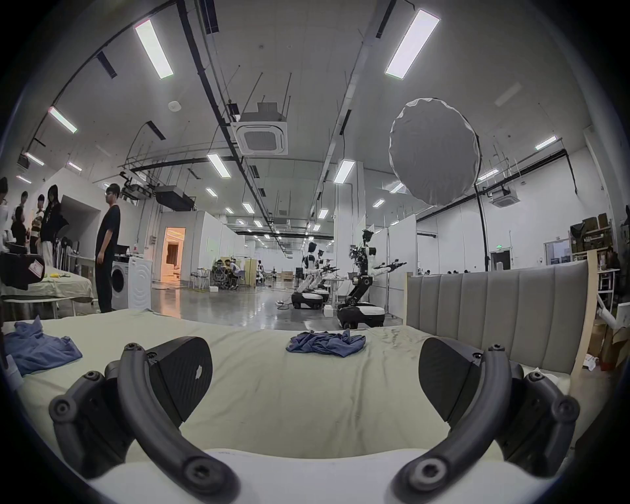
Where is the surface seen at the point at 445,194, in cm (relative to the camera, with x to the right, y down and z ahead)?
(96.8, -43.1, 111.7)

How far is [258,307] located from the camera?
398.7 centimetres

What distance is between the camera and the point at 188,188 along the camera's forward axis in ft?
21.31

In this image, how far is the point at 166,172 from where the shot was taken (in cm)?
569.0

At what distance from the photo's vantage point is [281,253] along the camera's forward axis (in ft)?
26.32

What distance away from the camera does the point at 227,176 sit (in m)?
4.73

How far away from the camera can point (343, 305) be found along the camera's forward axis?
2.78 meters

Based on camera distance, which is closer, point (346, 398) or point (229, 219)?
point (346, 398)

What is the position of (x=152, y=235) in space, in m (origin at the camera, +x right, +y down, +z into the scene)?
(-6.629, -0.693, 5.736)

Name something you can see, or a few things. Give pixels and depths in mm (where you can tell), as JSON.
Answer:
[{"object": "grey padded headboard", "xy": [494, 299]}, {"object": "shirt", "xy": [326, 343], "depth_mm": 759}]

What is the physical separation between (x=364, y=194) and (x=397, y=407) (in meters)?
7.27

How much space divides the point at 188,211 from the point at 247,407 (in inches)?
321.59

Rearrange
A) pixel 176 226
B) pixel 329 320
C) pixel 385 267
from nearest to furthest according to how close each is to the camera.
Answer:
pixel 385 267, pixel 329 320, pixel 176 226

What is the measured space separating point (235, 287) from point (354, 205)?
5.51 metres

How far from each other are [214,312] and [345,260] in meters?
4.60

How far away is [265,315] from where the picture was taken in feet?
10.98

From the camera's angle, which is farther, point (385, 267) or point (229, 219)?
point (229, 219)

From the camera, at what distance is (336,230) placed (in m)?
6.73
